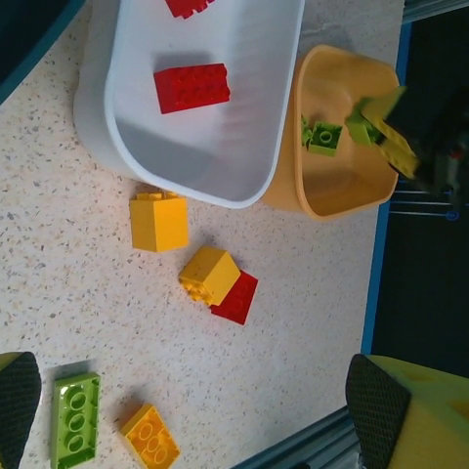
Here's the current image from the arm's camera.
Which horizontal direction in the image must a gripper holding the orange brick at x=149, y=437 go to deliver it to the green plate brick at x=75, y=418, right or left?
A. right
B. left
B
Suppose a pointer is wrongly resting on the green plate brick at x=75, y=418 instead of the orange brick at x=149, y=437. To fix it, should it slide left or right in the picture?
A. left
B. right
B
